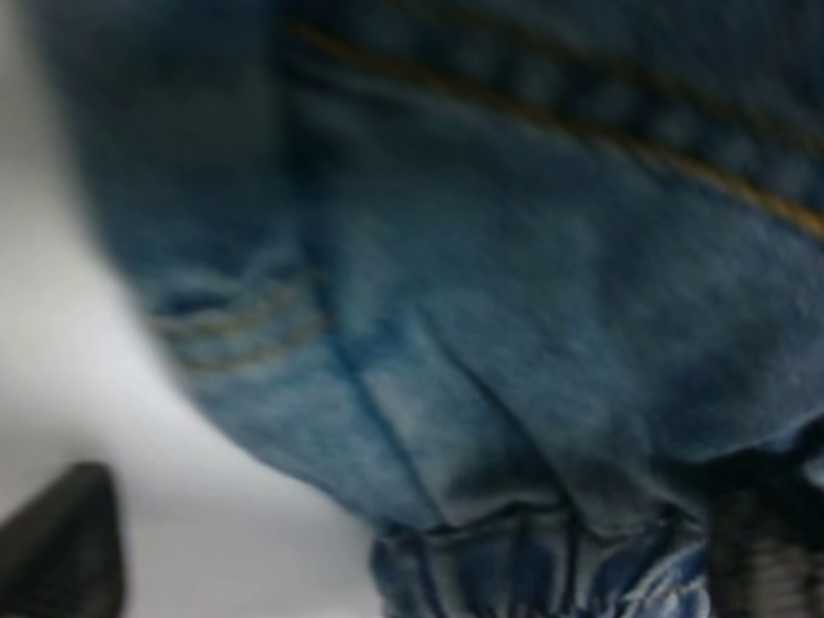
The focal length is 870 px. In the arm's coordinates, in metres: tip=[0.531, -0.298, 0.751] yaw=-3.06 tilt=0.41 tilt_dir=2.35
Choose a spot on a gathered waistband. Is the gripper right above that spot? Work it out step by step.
Gathered waistband: at (527, 581)
Going straight down, the gripper lands at: (405, 511)
Gap right in the picture ≈ 0.018 m
Gap up in the picture ≈ -0.016 m
Picture right, in the arm's axes = (cos(yaw), sin(yaw)) = (cos(-3.06), sin(-3.06)) = (-0.997, -0.082)
Picture up, in the arm's axes = (-sin(yaw), cos(yaw)) = (0.082, -0.997)
Move = gap right × picture right + gap up × picture up = 0.018 × (-0.997, -0.082) + (-0.016) × (0.082, -0.997) = (-0.019, 0.014) m
Goal = tip + move = (0.531, -0.298) + (-0.019, 0.014) = (0.512, -0.284) m
Distance to move = √((-0.019)² + 0.014²) = 0.024 m
Lined up (within 0.02 m)? 0.024 ≥ 0.02, so no
